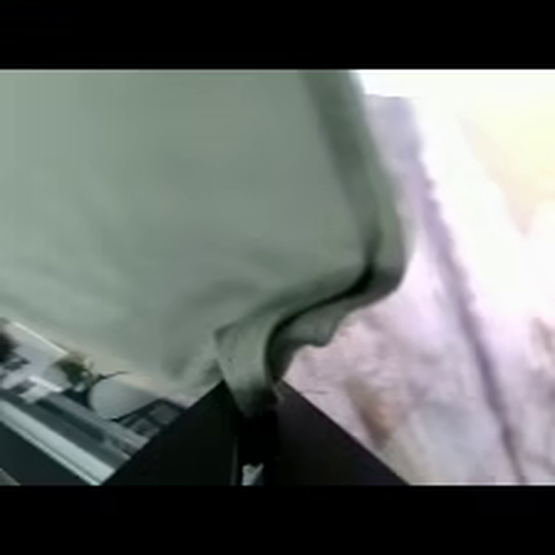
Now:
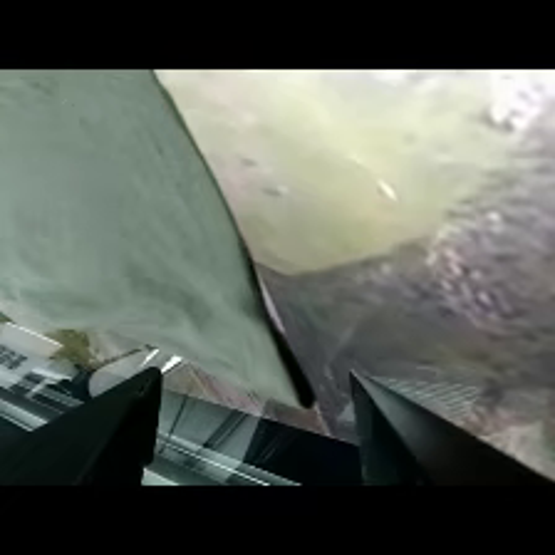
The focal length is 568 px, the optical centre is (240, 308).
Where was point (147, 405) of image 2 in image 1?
on the gripper
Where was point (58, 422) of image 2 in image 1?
on the gripper
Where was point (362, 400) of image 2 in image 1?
on the gripper
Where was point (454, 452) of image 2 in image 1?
on the gripper
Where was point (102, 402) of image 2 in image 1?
on the gripper
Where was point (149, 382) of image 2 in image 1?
on the gripper
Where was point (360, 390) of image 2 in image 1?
on the gripper
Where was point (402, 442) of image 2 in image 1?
on the gripper
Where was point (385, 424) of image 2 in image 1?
on the gripper
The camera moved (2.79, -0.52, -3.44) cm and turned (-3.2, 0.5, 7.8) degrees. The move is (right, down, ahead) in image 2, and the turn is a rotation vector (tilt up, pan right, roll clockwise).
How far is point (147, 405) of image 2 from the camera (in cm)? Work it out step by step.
Same point in image 1: it moves with the camera, so can't triangulate
Depth ~ 14.9 cm
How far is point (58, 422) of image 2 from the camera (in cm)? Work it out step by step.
Same point in image 1: it moves with the camera, so can't triangulate
Depth ~ 12.5 cm
